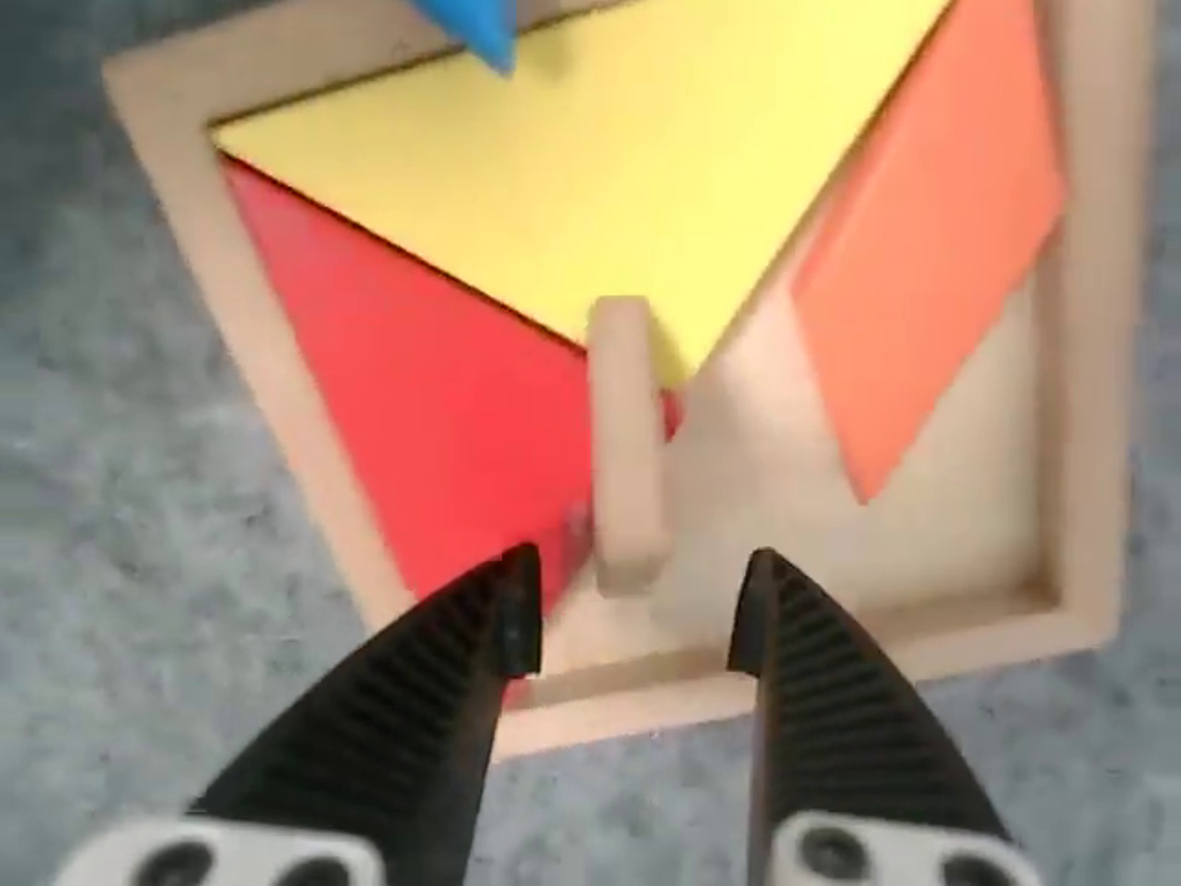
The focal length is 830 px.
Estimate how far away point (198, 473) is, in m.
0.14
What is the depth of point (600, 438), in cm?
10.8
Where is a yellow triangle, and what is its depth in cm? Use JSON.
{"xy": [609, 150], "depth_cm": 10.6}
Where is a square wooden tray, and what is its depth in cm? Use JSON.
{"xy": [1074, 464], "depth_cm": 13.0}
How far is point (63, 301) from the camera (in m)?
0.12
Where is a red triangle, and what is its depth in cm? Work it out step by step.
Pixel: (427, 370)
Edges: (326, 411), (530, 323)
Apparent size = √((530 - 326)² + (411 - 323)²) = 222 px
Physical size ≈ 3.3 cm
Depth = focal length · physical size / apparent size = 830 · 3.3 / 222 = 12.3 cm
